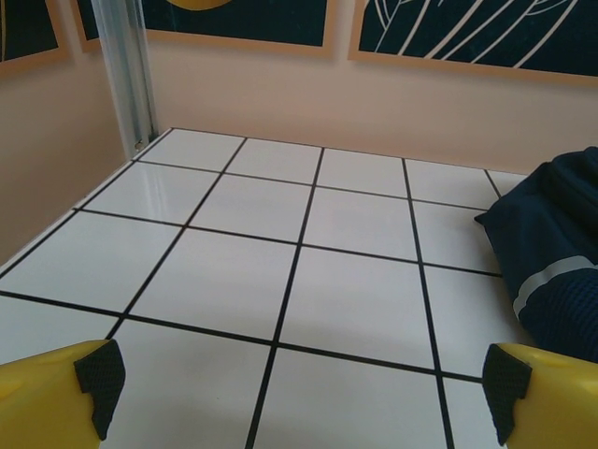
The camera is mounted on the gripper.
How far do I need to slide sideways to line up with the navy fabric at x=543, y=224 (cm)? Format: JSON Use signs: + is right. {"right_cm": 16.7}
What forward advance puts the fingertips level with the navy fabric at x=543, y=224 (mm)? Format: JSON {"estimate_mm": 159}
